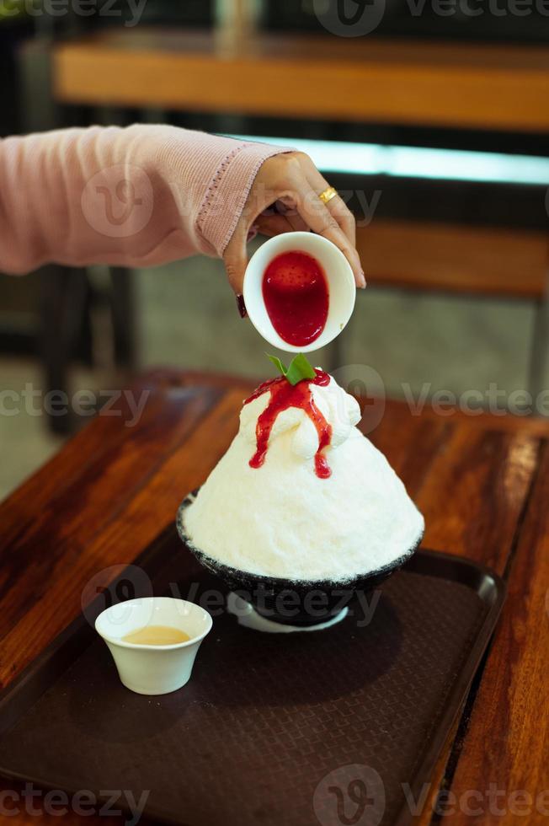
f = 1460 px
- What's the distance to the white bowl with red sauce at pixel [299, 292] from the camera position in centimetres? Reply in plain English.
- It's about 92.4 cm away.
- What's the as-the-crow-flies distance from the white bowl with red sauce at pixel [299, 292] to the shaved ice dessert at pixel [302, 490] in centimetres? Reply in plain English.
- 12.8 cm or so.
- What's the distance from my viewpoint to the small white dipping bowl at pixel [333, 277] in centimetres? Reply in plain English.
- Depth: 91.8 cm.
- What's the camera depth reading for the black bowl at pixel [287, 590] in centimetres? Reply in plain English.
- 87.8 cm, roughly.
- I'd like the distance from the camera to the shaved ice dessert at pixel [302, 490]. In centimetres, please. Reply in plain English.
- It's about 89.0 cm away.
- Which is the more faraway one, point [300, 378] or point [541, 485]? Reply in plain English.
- Point [541, 485] is deeper.
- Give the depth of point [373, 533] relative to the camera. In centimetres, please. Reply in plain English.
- The camera is 90.0 cm from point [373, 533].
